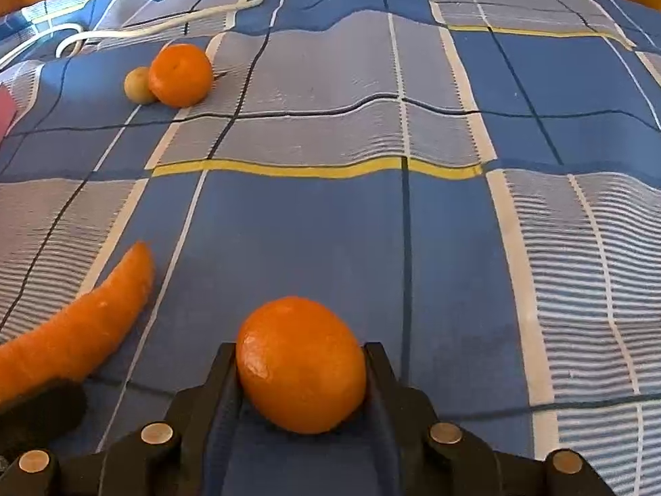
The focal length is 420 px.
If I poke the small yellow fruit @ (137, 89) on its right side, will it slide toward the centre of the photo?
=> No
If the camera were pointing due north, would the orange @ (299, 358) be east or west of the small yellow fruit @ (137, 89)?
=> East
